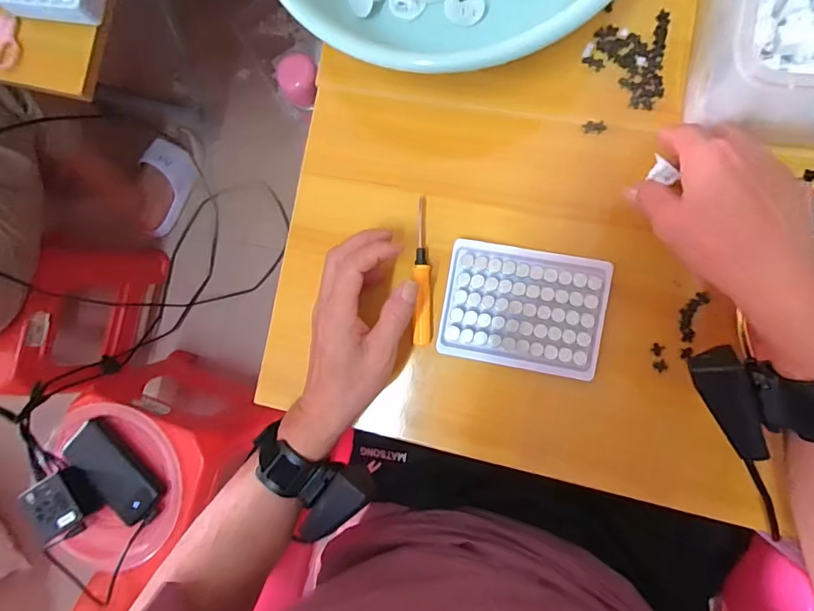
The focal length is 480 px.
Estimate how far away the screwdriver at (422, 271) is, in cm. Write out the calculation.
Edges: (423, 196), (423, 346)
Actual size across the line of sight: about 12.9 cm
Size in pixels = 346 - 196 = 150 px
Depth = focal length * actual size / size in pixels = 480 * 12.9 / 150 = 41.3 cm
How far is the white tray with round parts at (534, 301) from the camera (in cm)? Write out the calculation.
Edges: (444, 294), (603, 322)
Actual size across the line of sight: about 13.9 cm
Size in pixels = sqrt((603 - 444)^2 + (322 - 294)^2) = 161 px
Depth = focal length * actual size / size in pixels = 480 * 13.9 / 161 = 41.4 cm
